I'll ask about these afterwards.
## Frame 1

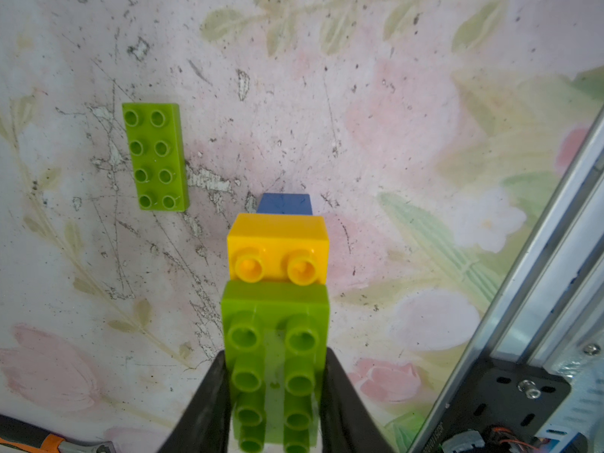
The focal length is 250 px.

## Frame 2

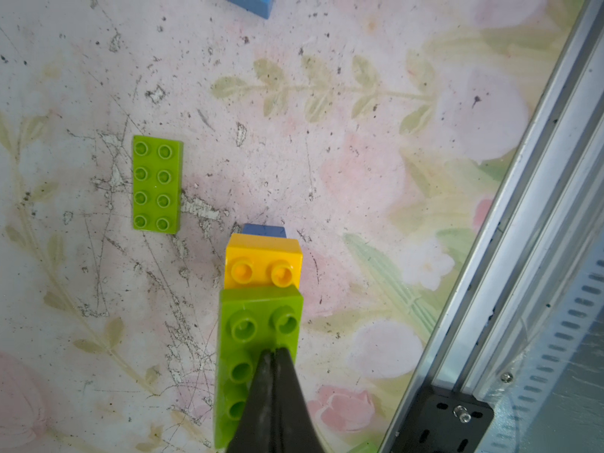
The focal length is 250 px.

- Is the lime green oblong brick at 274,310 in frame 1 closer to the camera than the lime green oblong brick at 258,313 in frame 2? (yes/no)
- Yes
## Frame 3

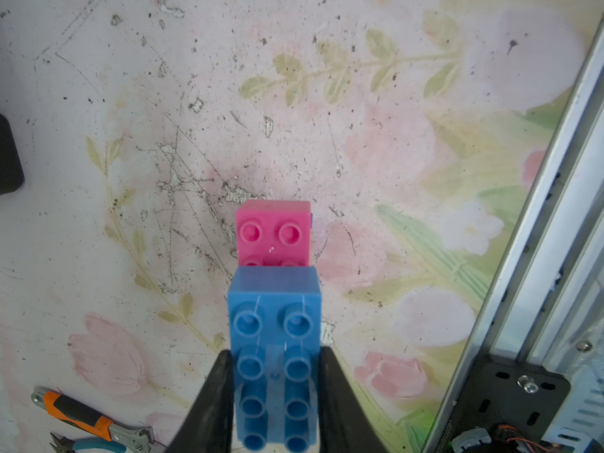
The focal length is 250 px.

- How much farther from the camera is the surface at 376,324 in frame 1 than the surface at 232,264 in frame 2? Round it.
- 12 cm
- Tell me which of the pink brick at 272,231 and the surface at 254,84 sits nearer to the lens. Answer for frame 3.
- The pink brick at 272,231
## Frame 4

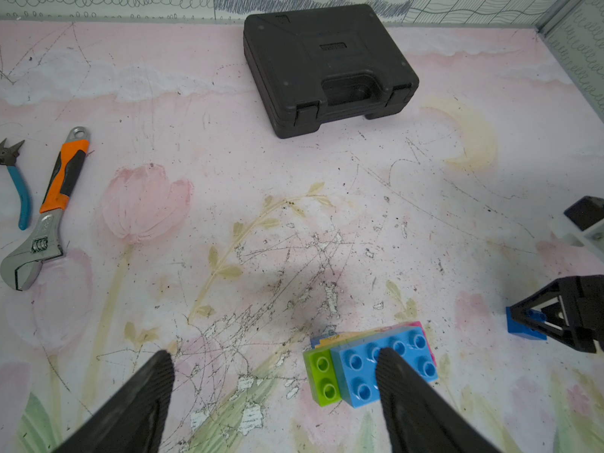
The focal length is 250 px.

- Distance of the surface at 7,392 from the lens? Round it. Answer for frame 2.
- 20 cm
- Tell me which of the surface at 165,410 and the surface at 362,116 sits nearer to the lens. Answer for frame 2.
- The surface at 362,116
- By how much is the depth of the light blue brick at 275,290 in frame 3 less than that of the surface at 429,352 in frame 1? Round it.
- 14 cm
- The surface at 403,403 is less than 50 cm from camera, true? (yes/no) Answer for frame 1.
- Yes
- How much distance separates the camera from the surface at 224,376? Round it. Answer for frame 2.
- 9 cm
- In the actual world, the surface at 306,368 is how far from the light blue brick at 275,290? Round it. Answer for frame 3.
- 3 cm
